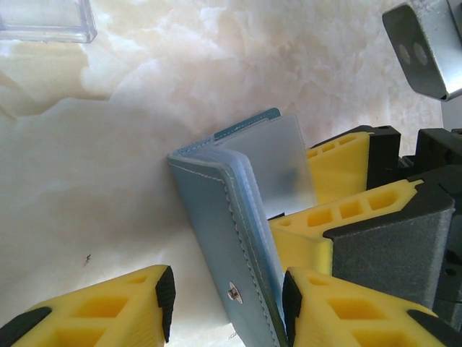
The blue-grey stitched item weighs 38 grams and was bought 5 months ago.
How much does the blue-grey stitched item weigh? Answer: The blue-grey stitched item weighs 38 grams.
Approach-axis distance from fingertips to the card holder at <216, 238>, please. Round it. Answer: 3cm.
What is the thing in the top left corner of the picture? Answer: It is part of a clear, transparent plastic object, possibly a container or lid.
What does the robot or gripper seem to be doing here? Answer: Handling a small wallet or card holder
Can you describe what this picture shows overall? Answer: Yellow and black gripper fingers are around a blue-grey, wallet-like item with stitched edges and a metal snap, on a pale marbled surface. Part of a clear plastic object is in the top left corner, and a metallic piece is at the top right.
